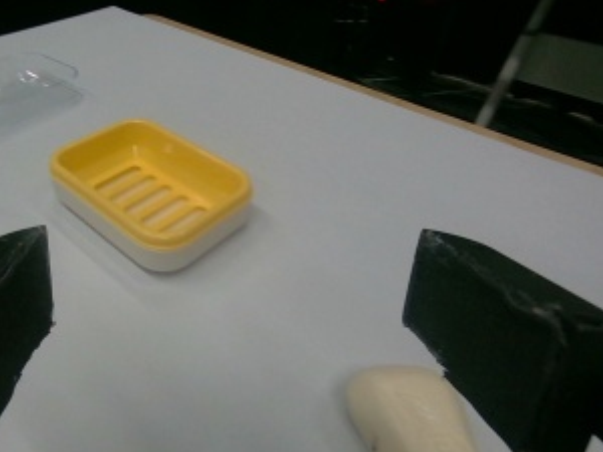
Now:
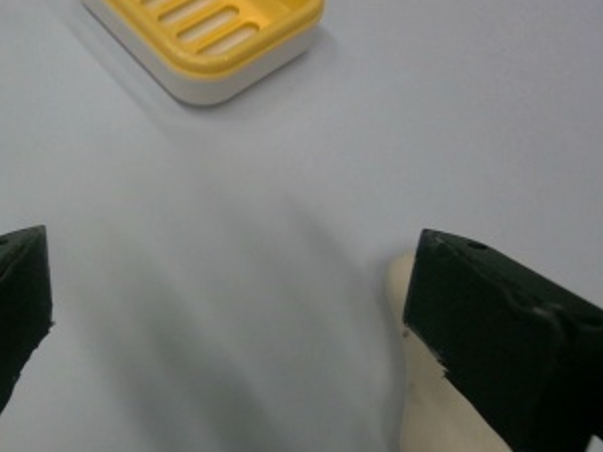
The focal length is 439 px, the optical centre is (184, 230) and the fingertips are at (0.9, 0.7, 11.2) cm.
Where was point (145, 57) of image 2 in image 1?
[116, 238]
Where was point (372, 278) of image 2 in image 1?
[331, 399]
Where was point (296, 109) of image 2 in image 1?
[245, 268]
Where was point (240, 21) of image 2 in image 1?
[190, 206]
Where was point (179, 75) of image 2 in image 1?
[146, 248]
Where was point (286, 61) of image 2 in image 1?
[231, 232]
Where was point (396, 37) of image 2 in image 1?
[314, 207]
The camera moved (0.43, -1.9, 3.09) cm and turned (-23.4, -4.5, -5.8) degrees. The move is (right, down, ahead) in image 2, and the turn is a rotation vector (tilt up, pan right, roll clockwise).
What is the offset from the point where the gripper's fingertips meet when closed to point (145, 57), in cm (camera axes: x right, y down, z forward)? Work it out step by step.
Same point in image 1: (116, 238)
Lens distortion: small
Without the rotation = (116, 238) rotated by (23.4, 4.5, 5.8) degrees = (156, 45)
Parallax in y = 45 − 57 = -12 px
Pixels from centre = 45 − 230 = -185 px
Depth = (focal length × move down − pixels from centre × move ahead) / parallax = (439 × (-1.9) − (-185) × 3.09) / (-12) = (-834.1 − (-571.65)) / (-12) = -262.45 / (-12) = 21.9 cm
Right of the camera = (x − centre x) × depth / focal length = (145 − 184) × 21.9 / 439 = -1.9 cm
Down from the camera = (y − centre y) × depth / focal length = (57 − 230) × 21.9 / 439 = -8.6 cm
Offset = (right, down, depth) − fingertips = (-1.9, -8.6, 21.9) − (0.9, 0.7, 11.2) = (-2.8, -9.3, 10.7) cm
Between the fingers? no
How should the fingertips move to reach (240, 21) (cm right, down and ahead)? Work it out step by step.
Same point in image 1: (190, 206)
Lens distortion: small
Without the rotation = (190, 206) rotated by (23.4, 4.5, 5.8) degrees = (240, 13)
Parallax in y = 13 − 21 = -8 px, too small to triangulate
Depth ≈ 24.7 cm
Right of the camera = (x − centre x) × depth / focal length = (240 − 184) × 24.7 / 439 = 3.2 cm
Down from the camera = (y − centre y) × depth / focal length = (21 − 230) × 24.7 / 439 = -11.8 cm
Offset = (right, down, depth) − fingertips = (3.2, -11.8, 24.7) − (0.9, 0.7, 11.2) = (2.3, -12.5, 13.5) cm
Between the fingers? no
